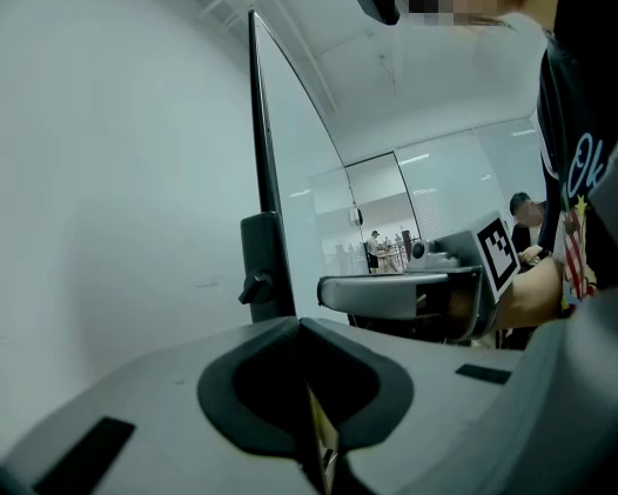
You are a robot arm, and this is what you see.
point [321, 89] depth beyond point [154, 184] (cm) = 139.2
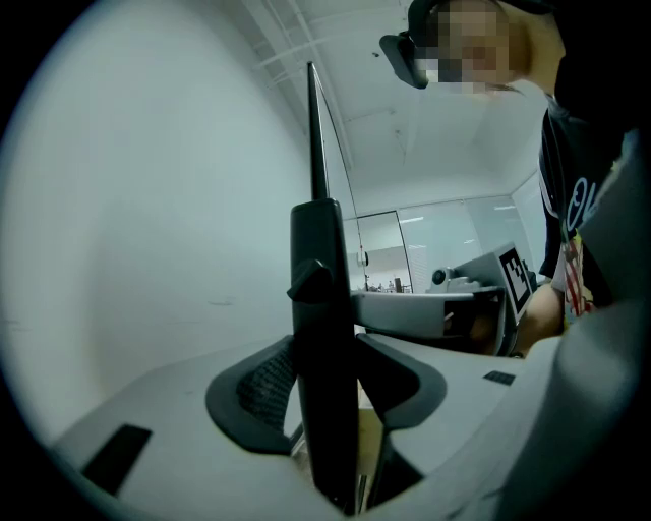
point [377, 175] depth beyond point [227, 245] (cm) = 195.5
